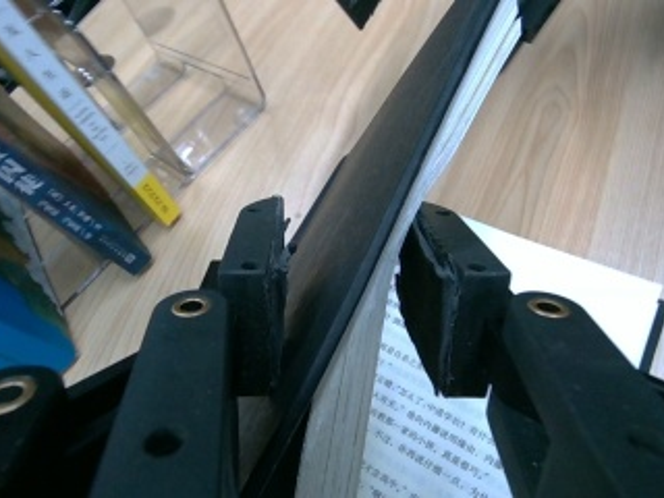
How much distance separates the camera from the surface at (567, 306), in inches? ~2.9 in.
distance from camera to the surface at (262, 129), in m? ~0.319 m.
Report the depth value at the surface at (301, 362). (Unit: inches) ~3.2 in.
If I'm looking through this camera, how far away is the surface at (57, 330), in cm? ~24.9 cm.
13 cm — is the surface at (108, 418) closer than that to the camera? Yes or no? Yes.
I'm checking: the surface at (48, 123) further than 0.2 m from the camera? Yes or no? Yes.
